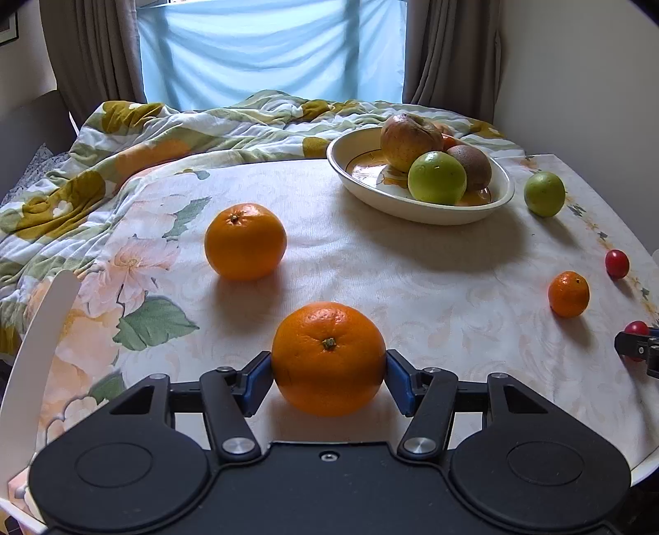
<question>Say the depth of the spot at pixel <426, 385>. Answer in a sentence.</question>
<answer>In this image, the depth of the spot at pixel <426, 385> is roughly 10 cm.</answer>
<question>Could you tell me how far apart the spot at pixel <153, 277> and the spot at pixel <175, 346> really are? Answer in a sentence.</question>
<answer>The spot at pixel <175, 346> lies at a distance from the spot at pixel <153, 277> of about 7 cm.</answer>
<question>Quick one: depth of the spot at pixel <515, 346>? Answer in a sentence.</question>
<answer>In camera coordinates, the spot at pixel <515, 346> has a depth of 17 cm.</answer>
<question>Can you measure the spot at pixel <439, 334> to the spot at pixel <225, 378>? Answer in a sentence.</question>
<answer>Measured point to point, the spot at pixel <439, 334> and the spot at pixel <225, 378> are 13 cm apart.</answer>
<question>Report the depth difference of the spot at pixel <372, 150> with respect to the spot at pixel <153, 277>. Answer in a sentence.</question>
<answer>From the viewpoint, the spot at pixel <372, 150> is farther than the spot at pixel <153, 277> by approximately 13 cm.</answer>
<question>Which sits closer to the camera, the spot at pixel <225, 378> or the spot at pixel <175, 346>, in this frame? Answer in a sentence.</question>
<answer>In the comparison between the spot at pixel <225, 378> and the spot at pixel <175, 346>, the closer to the camera is the spot at pixel <225, 378>.</answer>
<question>How far back from the lens is the spot at pixel <439, 334>? Answer in a sentence.</question>
<answer>The spot at pixel <439, 334> has a depth from the camera of 18 cm.</answer>
